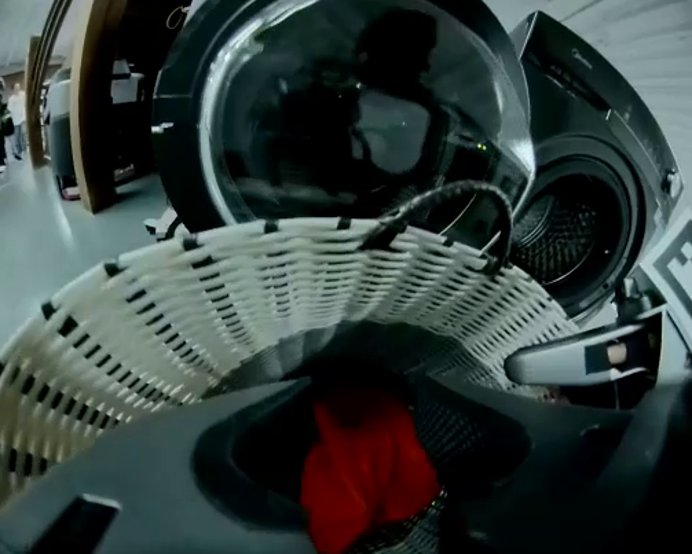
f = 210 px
Q: Answer this for the image: the point at x=387, y=277 closer to the camera than the point at x=218, y=275? (yes/no)
A: No
Q: how far away is the point at x=332, y=308 from the camera in this shot
In m, please.
A: About 0.186 m
Q: Need the farther of the point at x=442, y=266 and the point at x=475, y=312 from the camera.
A: The point at x=475, y=312
Q: What distance separates the point at x=218, y=275 from the point at x=442, y=266? In m, please.
A: About 0.160 m
Q: Next, the distance between the point at x=412, y=237 and the point at x=387, y=277. In m, please.
A: About 0.042 m
Q: How far does the point at x=412, y=237 lie from the point of view of this shot? In m, please.
A: About 0.138 m
